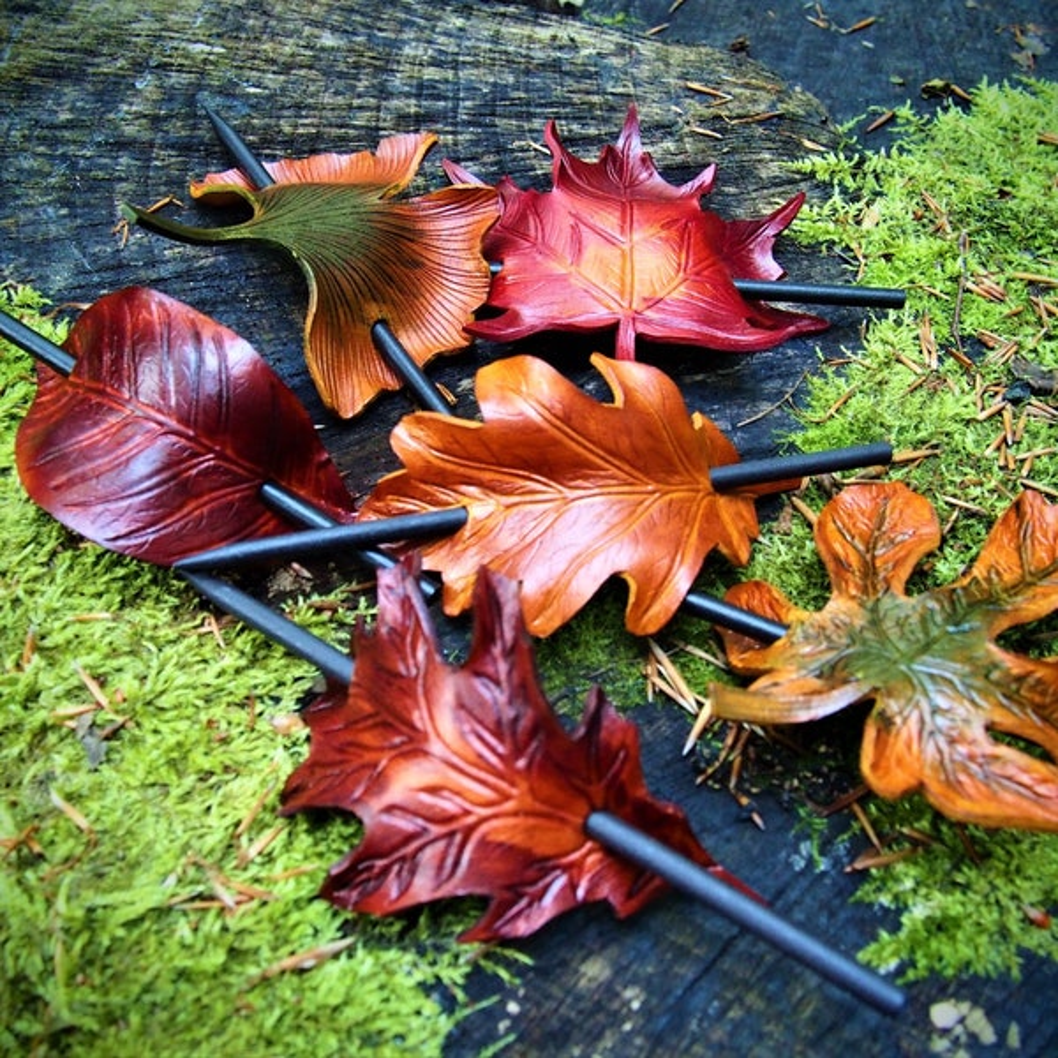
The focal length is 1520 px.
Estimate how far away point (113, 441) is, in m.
0.335
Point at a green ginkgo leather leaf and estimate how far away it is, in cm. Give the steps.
Location: (362, 256)
Endpoints: (210, 175), (471, 316)
Size in pixels = sqrt((471 - 210)^2 + (316 - 175)^2) = 297 px
Actual size ≈ 7.4 cm
Distance from the camera = focal length * actual size / size in pixels = 1520 * 7.4 / 297 = 37.9 cm
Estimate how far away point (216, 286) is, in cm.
39.3
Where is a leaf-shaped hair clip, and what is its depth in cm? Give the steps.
Location: (498, 780)
Endpoints: (228, 600), (900, 1007)
Size in pixels = sqrt((900 - 228)^2 + (1007 - 600)^2) = 786 px
Actual size ≈ 14.8 cm
Distance from the camera = focal length * actual size / size in pixels = 1520 * 14.8 / 786 = 28.6 cm
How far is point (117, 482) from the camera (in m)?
0.332
